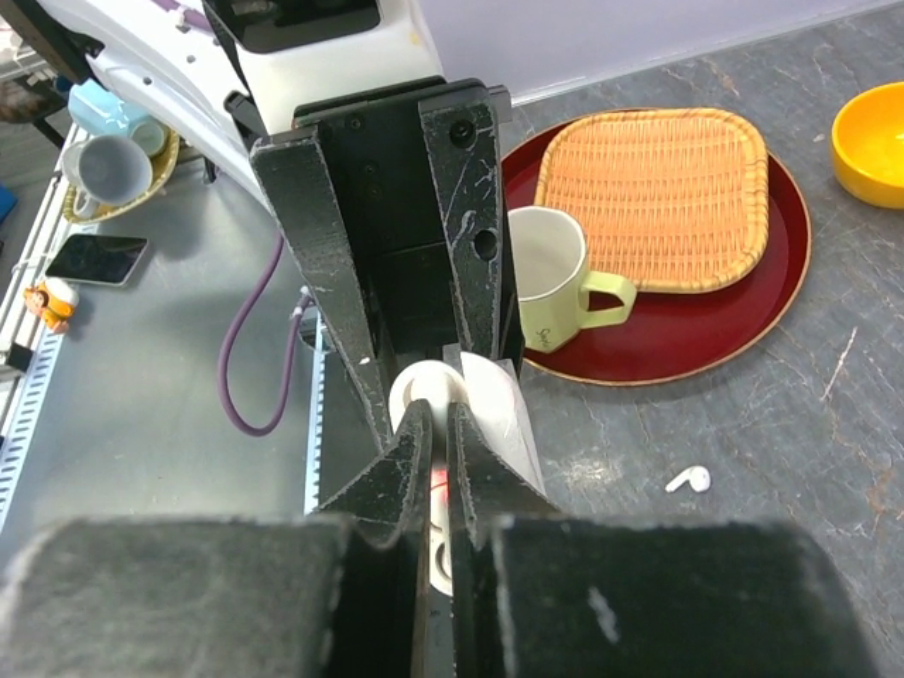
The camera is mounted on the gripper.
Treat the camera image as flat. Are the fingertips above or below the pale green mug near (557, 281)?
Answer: below
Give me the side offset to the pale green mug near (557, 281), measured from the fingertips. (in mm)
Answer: 81mm to the right
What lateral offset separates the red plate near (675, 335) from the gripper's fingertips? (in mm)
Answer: 191mm to the right
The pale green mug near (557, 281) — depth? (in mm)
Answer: 399mm
